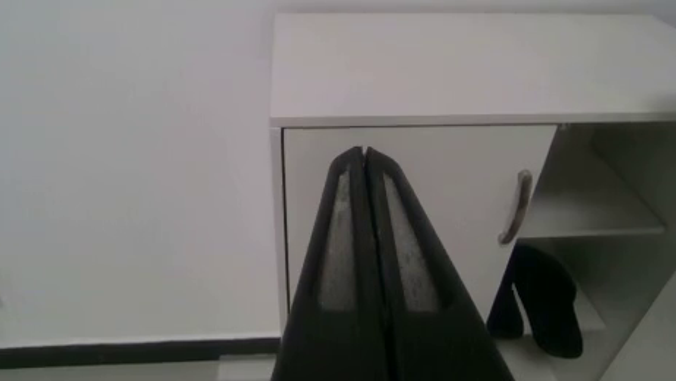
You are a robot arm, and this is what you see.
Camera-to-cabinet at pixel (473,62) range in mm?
437 mm
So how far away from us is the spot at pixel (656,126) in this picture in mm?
577 mm
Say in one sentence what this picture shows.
A white cabinet with a metal handle on its door stands against a pale wall, with open shelves on the right holding something dark and my gripper's fingers in front.
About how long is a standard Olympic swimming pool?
50 metres
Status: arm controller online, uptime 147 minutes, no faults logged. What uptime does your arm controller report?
147 minutes
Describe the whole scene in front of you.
I'm facing a low white cabinet against a plain pale wall with a dark strip along its base. The cabinet has a door with a curved metal handle, and to the right are open shelves with a dark, rounded item on a lower one. My black gripper fingers with grey pads point toward the door.
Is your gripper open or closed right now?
It looks closed.
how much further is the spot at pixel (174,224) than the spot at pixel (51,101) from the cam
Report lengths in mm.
146 mm
